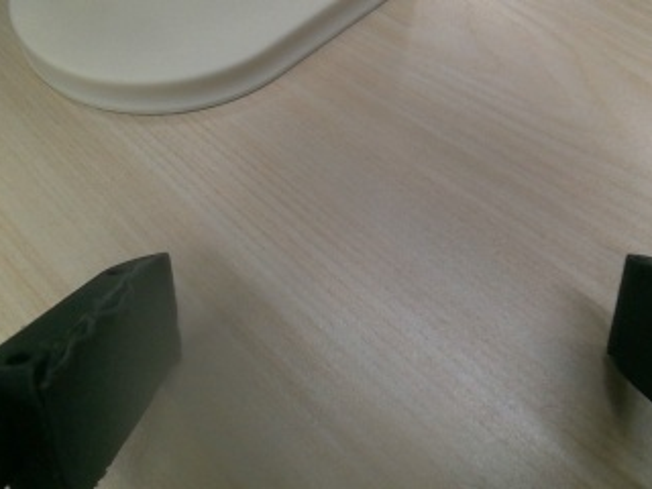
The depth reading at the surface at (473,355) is 9.5 cm.
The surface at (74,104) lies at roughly 13.6 cm from the camera.
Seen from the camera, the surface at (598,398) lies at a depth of 8.9 cm.
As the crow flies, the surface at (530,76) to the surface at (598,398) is 9.4 cm.
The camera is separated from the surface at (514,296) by 10.1 cm.
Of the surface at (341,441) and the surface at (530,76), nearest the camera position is the surface at (341,441).
